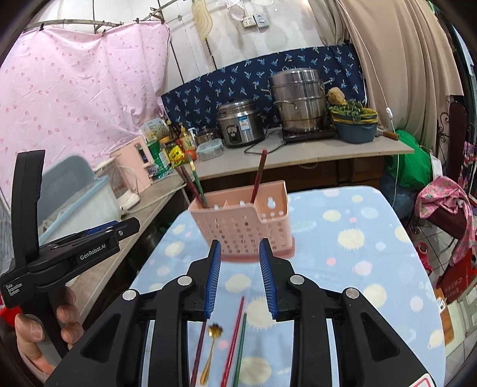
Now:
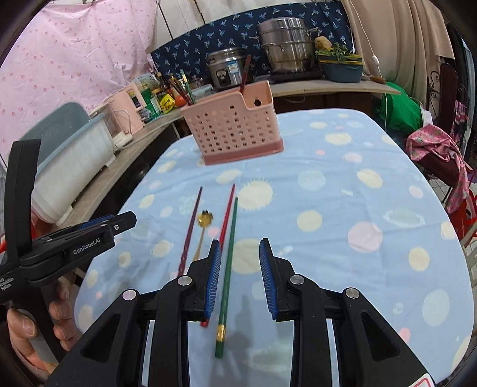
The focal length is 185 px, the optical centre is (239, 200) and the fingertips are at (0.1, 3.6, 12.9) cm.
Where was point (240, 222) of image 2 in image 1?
[249, 338]
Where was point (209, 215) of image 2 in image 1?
[219, 328]
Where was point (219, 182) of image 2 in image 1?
[229, 290]
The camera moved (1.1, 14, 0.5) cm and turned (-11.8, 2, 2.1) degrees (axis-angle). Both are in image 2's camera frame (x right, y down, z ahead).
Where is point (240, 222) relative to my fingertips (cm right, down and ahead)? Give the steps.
Same point in image 1: (249, 338)
Lens distortion: too large to triangulate
Estimated depth: about 27.1 cm
Right of the camera = (x - centre x) * depth / focal length = (240 - 239) * 27.1 / 185 = 0.1 cm
Down from the camera = (y - centre y) * depth / focal length = (222 - 200) * 27.1 / 185 = 3.2 cm
Offset = (right, down, depth) - fingertips = (0.1, 3.2, 27.1) - (0.1, 3.6, 12.9) = (0.0, -0.4, 14.2) cm
Is that point where the fingertips would close? no
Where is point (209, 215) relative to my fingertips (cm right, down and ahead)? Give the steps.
Same point in image 1: (219, 328)
Lens distortion: too large to triangulate
Estimated depth: about 29.1 cm
Right of the camera = (x - centre x) * depth / focal length = (209 - 239) * 29.1 / 185 = -4.7 cm
Down from the camera = (y - centre y) * depth / focal length = (215 - 200) * 29.1 / 185 = 2.4 cm
Offset = (right, down, depth) - fingertips = (-4.7, 2.4, 29.1) - (0.1, 3.6, 12.9) = (-4.8, -1.2, 16.2) cm
Is that point where the fingertips would close? no
